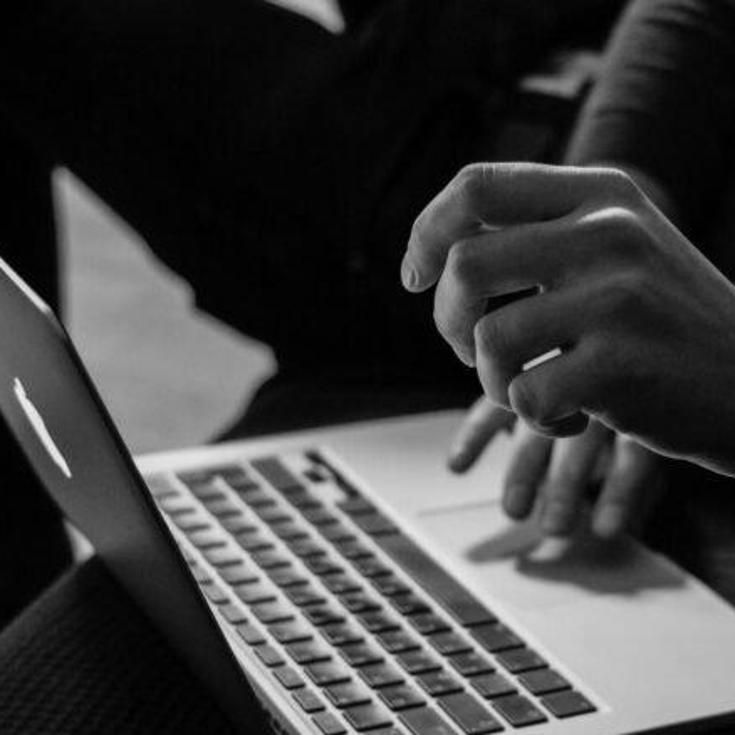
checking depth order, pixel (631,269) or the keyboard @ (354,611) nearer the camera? pixel (631,269)
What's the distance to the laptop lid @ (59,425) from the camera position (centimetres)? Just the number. 102.0
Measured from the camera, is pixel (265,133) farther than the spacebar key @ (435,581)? Yes
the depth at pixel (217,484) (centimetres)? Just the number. 123.3
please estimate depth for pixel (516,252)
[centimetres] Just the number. 92.8
